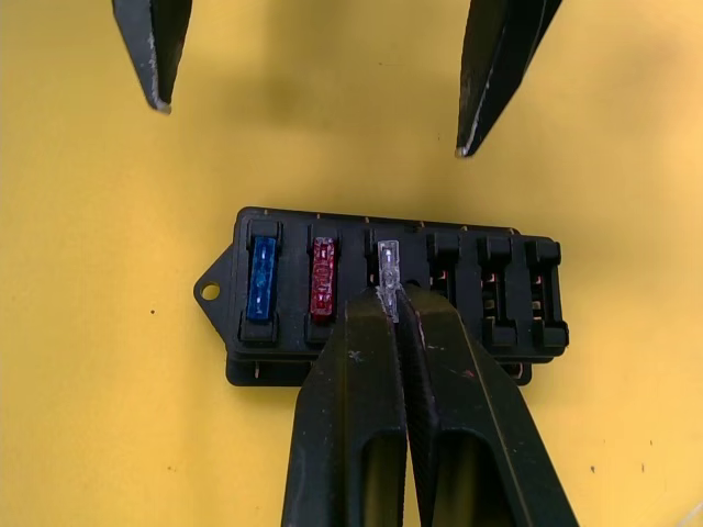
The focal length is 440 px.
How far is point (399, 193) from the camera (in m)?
0.146
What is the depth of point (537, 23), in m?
0.088
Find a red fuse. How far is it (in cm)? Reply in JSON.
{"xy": [323, 278], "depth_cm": 11.1}
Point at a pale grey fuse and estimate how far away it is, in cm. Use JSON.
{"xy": [388, 265], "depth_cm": 10.9}
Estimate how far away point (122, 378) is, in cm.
11.5
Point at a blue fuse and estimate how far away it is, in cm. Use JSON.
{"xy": [261, 284], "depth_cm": 10.7}
